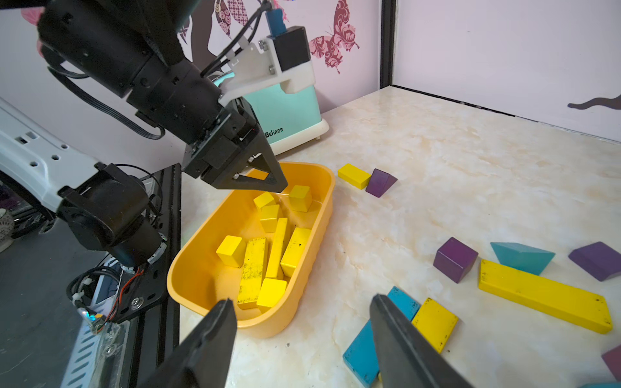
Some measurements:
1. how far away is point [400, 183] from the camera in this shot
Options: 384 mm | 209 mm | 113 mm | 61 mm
384 mm
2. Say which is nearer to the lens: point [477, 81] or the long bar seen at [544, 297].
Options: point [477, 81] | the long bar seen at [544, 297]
the long bar seen at [544, 297]
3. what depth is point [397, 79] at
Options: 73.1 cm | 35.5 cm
73.1 cm
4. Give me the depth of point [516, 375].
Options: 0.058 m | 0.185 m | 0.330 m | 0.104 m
0.185 m
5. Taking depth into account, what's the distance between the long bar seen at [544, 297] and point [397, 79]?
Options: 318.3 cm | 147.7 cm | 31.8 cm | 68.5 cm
68.5 cm
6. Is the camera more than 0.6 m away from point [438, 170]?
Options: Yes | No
No
